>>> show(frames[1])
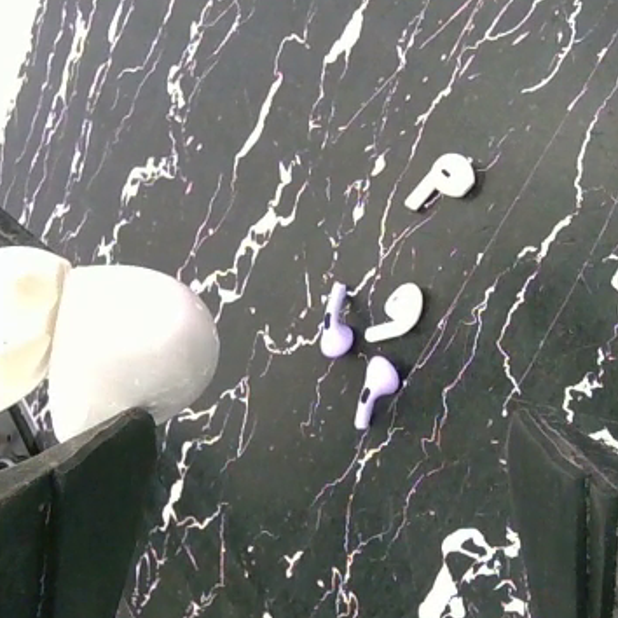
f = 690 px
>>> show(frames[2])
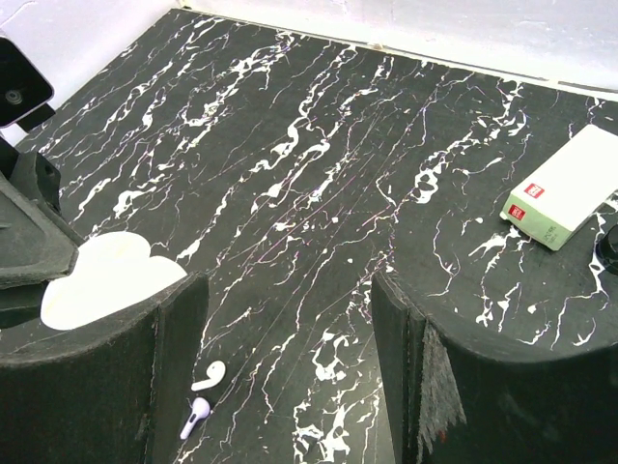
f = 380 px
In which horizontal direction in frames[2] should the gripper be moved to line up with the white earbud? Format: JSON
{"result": "left"}
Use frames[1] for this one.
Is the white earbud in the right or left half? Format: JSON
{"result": "right"}
